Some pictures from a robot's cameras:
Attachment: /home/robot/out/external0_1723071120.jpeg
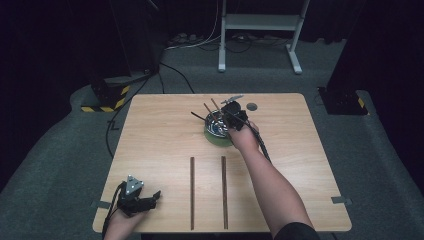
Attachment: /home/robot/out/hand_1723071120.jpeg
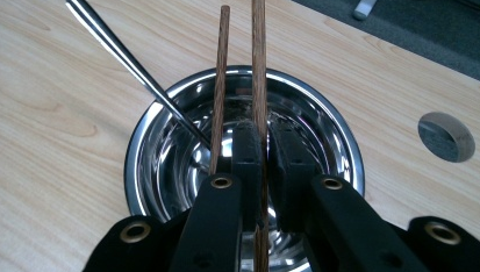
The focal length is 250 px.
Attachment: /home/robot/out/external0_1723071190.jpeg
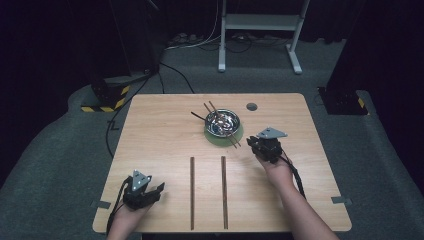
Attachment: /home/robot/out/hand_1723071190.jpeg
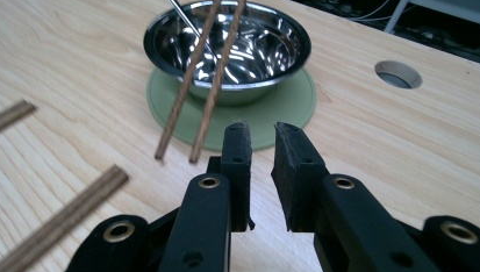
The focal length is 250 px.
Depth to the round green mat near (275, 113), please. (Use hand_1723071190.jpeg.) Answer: 222 mm.
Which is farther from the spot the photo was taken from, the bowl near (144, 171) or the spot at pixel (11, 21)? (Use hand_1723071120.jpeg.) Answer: The spot at pixel (11, 21).
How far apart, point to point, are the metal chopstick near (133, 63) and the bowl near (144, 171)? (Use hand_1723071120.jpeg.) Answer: 65 mm.
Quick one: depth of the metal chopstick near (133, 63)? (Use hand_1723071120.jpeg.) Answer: 151 mm.
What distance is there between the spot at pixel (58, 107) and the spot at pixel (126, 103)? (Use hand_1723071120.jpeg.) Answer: 55 mm.
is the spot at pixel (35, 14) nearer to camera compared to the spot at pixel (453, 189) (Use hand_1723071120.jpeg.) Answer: No.
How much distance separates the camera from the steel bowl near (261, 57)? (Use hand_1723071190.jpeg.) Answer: 246 mm.
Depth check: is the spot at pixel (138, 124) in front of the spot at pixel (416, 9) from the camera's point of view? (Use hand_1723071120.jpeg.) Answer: Yes.
